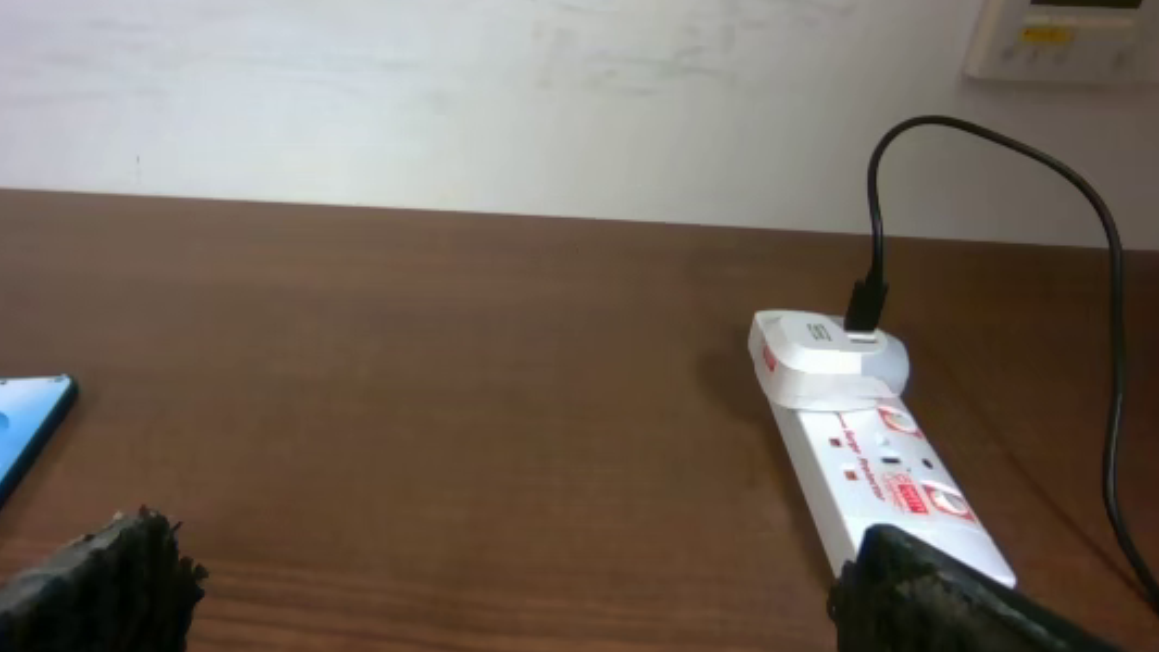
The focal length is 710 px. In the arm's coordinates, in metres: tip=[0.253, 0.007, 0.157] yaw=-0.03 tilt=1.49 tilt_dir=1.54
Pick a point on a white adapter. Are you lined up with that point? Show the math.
White adapter: pixel (833, 377)
Going straight down, the gripper lands: below the image
Error right in the image ≈ 0.155 m
Error up in the image ≈ 0.218 m
Image right, in the arm's axes = (cos(yaw), sin(yaw)) = (cos(-0.03), sin(-0.03)) = (1.000, -0.030)
Image up, in the arm's axes = (-sin(yaw), cos(yaw)) = (0.030, 1.000)
Move = error right * image right + error up * image up = 0.155 * (1.000, -0.030) + 0.218 * (0.030, 1.000) = (0.162, 0.213) m
Target = tip + move = (0.253, 0.007) + (0.162, 0.213) = (0.415, 0.220) m
Distance to move = sqrt(0.162^2 + 0.213^2) = 0.268 m
Lined up (within 0.02 m)? 0.268 >= 0.02, so no
